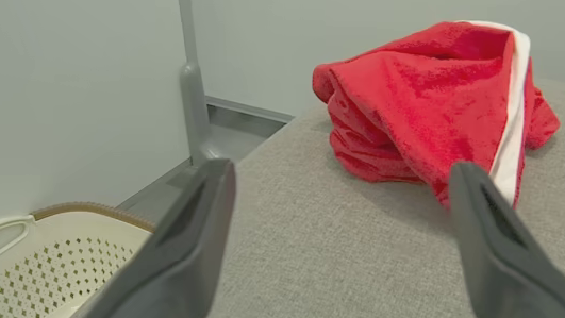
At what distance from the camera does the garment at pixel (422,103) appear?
0.33 meters
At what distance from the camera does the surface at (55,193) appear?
0.69 meters
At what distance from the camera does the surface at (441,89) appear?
0.33 meters
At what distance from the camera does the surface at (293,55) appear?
0.98 meters
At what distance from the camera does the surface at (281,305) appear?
0.27 meters
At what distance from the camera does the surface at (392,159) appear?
0.33 meters
